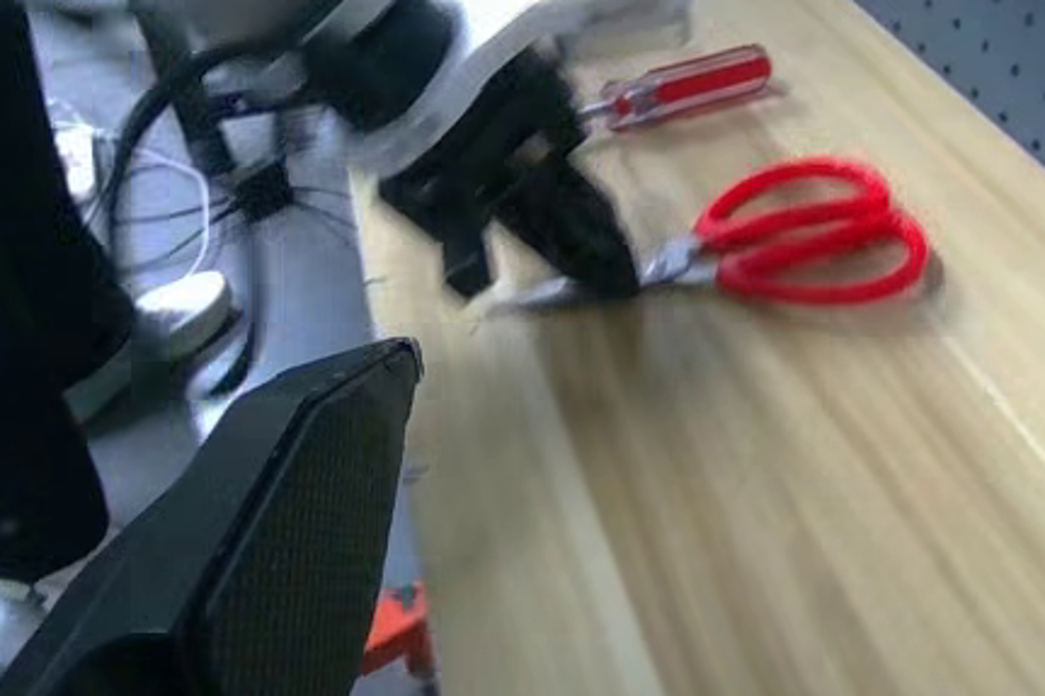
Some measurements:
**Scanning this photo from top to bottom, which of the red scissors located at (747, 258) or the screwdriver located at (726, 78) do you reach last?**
the red scissors

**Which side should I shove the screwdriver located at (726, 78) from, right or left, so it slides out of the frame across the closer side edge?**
left

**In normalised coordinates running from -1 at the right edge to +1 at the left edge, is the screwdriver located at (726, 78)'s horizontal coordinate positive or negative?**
negative

